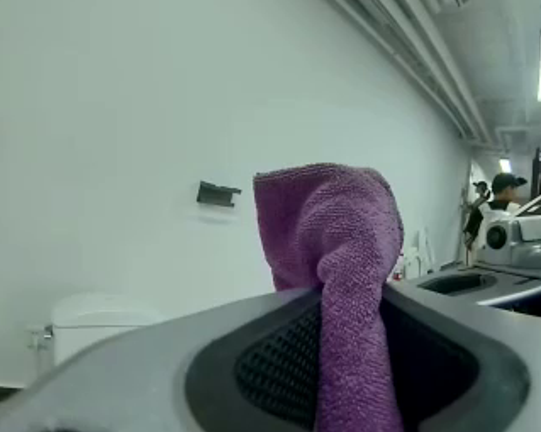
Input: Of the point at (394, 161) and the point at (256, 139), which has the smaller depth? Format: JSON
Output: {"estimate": "point at (256, 139)"}
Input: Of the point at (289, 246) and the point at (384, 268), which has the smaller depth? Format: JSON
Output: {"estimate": "point at (384, 268)"}
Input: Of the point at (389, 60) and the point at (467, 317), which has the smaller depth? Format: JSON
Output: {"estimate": "point at (467, 317)"}
